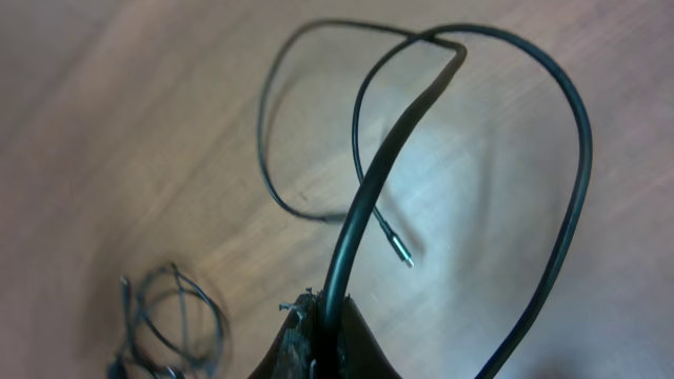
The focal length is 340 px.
1. Does the spot at pixel (487, 252) lie beyond 20 cm of the camera?
yes
2. The spot at pixel (425, 360) is how far from the camera?
31.3 cm
3. please estimate depth for the spot at pixel (521, 287)
29.0 cm
